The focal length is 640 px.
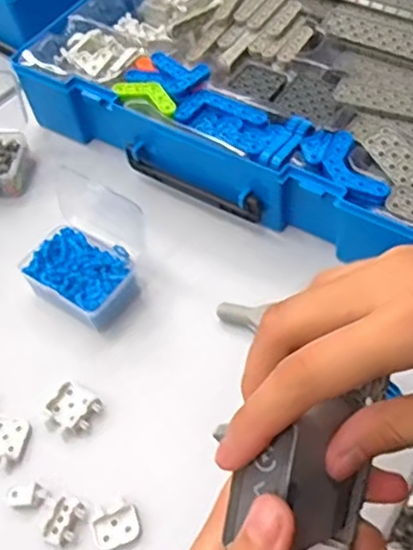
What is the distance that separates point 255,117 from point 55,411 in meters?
0.245

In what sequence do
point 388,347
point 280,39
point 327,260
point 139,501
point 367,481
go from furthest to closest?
point 280,39, point 327,260, point 139,501, point 367,481, point 388,347

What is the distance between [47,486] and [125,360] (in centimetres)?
9.1

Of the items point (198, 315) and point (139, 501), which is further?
point (198, 315)

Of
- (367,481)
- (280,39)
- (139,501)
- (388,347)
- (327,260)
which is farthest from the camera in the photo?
(280,39)

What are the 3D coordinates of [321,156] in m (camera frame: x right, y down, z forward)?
(0.080, -0.082, 0.438)

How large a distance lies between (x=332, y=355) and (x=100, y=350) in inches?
10.64

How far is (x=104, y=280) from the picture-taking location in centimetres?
44.7

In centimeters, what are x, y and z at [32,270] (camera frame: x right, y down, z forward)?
(-12.0, -0.4, 45.5)

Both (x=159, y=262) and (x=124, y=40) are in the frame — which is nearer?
(x=159, y=262)

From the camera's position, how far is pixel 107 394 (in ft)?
1.403

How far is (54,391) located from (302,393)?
26.0 cm

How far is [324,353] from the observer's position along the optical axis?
8.07 inches

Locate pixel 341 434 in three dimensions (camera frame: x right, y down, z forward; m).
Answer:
(0.050, 0.059, 0.236)

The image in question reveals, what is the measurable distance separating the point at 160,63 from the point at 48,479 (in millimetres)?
310

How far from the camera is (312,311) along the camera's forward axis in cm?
22.6

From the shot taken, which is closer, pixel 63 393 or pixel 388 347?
pixel 388 347

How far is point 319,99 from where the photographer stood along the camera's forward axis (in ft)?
1.593

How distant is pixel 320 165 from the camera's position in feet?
1.424

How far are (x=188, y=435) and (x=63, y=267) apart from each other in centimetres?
14.5

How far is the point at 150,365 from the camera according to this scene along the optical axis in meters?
0.438

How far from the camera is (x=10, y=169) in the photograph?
51.7cm

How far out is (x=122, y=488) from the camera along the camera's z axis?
1.281 ft
